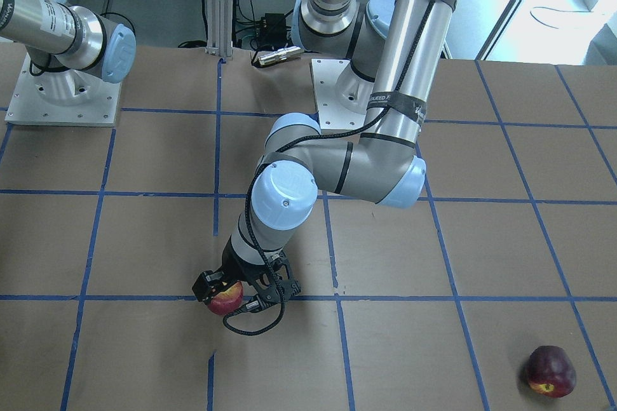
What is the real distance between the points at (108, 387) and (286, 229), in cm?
44.9
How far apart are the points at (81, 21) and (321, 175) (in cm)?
54.7
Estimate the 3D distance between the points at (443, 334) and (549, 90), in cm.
80.5
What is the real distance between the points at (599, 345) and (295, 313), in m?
0.579
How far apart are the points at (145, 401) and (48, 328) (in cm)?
22.5
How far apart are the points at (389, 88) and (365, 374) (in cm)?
49.4
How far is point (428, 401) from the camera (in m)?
0.776
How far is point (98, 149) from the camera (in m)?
1.026
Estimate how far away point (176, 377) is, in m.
0.776
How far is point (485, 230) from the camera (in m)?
0.957
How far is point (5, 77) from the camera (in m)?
1.121
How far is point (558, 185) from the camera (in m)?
1.028
